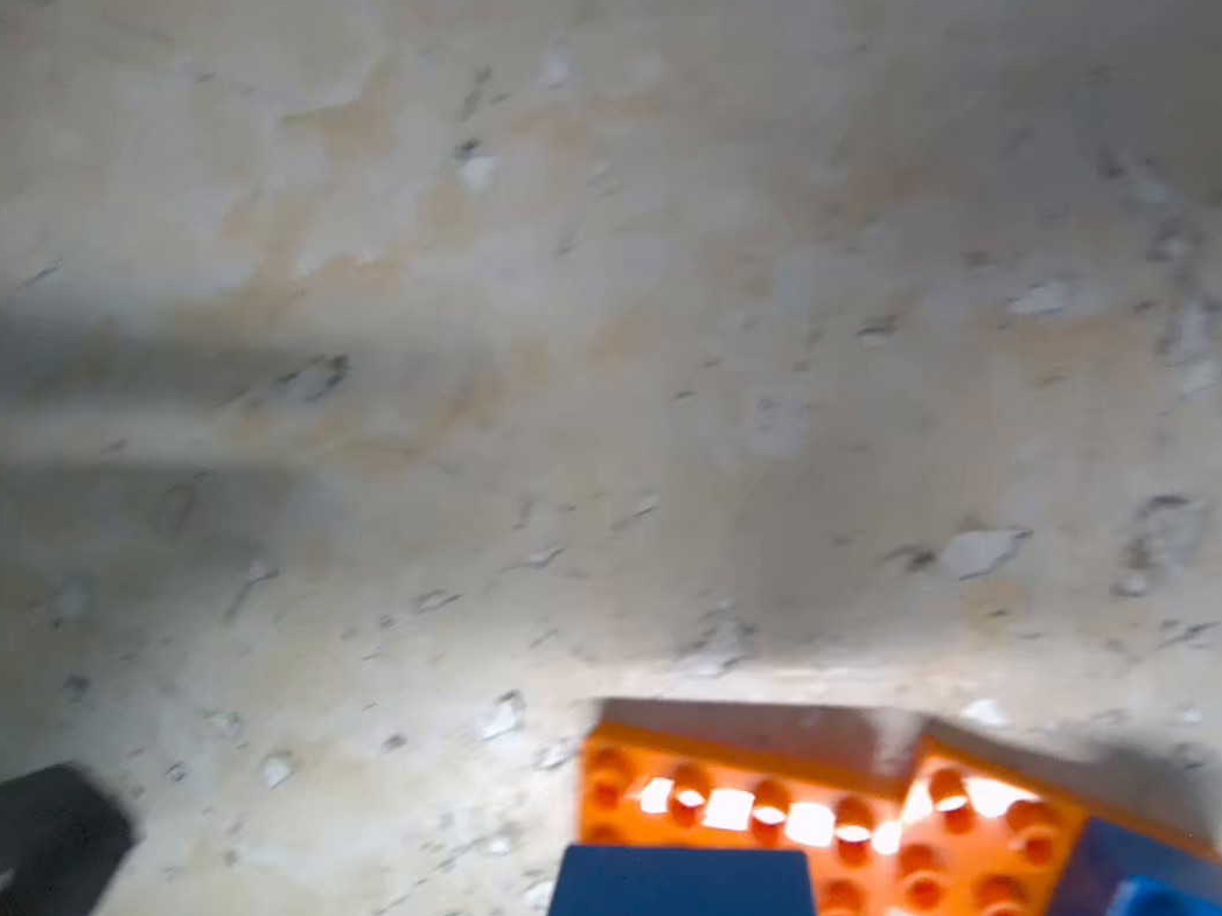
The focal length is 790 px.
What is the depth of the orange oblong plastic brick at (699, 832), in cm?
15.4
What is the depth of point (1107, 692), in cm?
15.5
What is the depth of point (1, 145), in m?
0.163
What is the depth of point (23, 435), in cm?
17.4
